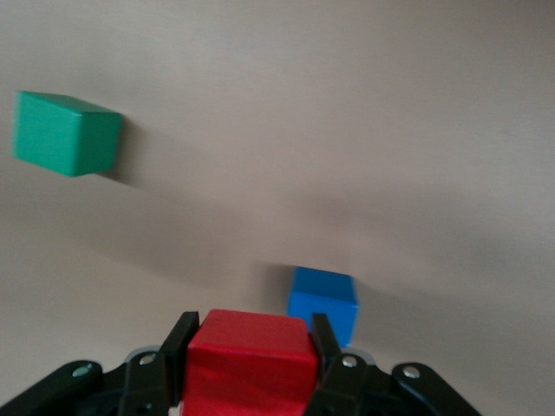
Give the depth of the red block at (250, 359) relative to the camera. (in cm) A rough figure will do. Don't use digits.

thirteen centimetres

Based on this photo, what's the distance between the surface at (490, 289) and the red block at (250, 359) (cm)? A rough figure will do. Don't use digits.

twenty-four centimetres

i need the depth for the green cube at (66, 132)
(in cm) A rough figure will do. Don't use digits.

twenty-three centimetres

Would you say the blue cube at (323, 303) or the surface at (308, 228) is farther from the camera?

the surface at (308, 228)

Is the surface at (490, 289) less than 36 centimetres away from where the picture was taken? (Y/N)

Y

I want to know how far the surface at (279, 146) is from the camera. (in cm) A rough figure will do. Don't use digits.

twenty-seven centimetres

